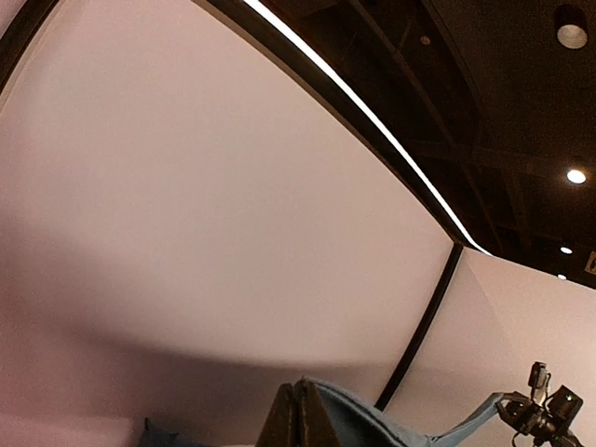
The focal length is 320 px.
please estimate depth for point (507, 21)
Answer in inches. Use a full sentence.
Measured from the camera, point (507, 21) is 56.2in away.
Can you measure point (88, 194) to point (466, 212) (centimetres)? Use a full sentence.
The vector from point (88, 194) to point (466, 212) has a length of 454.9cm.
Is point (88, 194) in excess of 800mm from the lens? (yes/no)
No.
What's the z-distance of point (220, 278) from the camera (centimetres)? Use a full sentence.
Looking through the camera, point (220, 278) is about 49.8cm away.
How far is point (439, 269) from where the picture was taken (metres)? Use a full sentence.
The camera sees point (439, 269) at a depth of 0.989m.
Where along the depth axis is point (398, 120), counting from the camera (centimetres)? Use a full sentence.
In camera coordinates, point (398, 120) has a depth of 302.8cm.
